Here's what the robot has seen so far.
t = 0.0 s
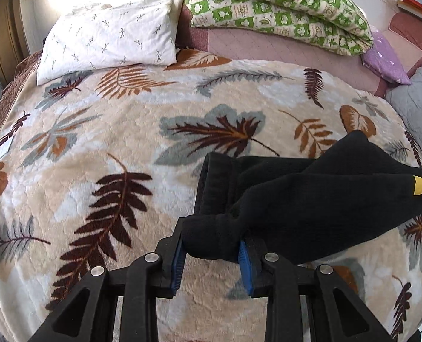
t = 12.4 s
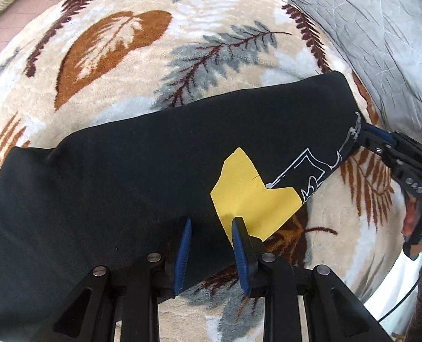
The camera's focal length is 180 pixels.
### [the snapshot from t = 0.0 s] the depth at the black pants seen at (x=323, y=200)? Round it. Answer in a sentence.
The estimated depth of the black pants seen at (x=323, y=200) from the camera is 12 cm.

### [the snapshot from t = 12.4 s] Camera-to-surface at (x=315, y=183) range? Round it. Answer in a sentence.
The distance between the lens and the surface at (x=315, y=183) is 13 cm.

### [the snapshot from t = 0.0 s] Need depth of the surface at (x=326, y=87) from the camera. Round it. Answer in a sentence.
Along the camera's viewing axis, the surface at (x=326, y=87) is 38 cm out.

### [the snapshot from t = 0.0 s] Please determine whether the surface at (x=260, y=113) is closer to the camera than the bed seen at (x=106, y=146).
No

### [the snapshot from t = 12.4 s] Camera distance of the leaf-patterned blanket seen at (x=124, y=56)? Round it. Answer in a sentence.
The camera sees the leaf-patterned blanket seen at (x=124, y=56) at a depth of 14 cm.

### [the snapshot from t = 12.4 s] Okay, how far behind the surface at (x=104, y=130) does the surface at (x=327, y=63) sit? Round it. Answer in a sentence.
The surface at (x=327, y=63) is farther from the camera than the surface at (x=104, y=130) by 8 cm.

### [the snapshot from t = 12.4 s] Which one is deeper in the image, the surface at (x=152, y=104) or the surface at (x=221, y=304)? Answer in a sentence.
For the surface at (x=221, y=304) versus the surface at (x=152, y=104), the deeper object is the surface at (x=152, y=104).

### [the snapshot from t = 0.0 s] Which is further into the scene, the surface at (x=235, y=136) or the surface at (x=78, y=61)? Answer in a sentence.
Of the surface at (x=235, y=136) and the surface at (x=78, y=61), the one farther from the camera is the surface at (x=78, y=61).

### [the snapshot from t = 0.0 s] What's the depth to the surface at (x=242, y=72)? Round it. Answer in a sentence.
The surface at (x=242, y=72) appears at a camera distance of 36 cm.

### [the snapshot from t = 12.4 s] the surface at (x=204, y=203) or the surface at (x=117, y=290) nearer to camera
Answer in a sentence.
Of the surface at (x=204, y=203) and the surface at (x=117, y=290), the camera is closer to the surface at (x=117, y=290).

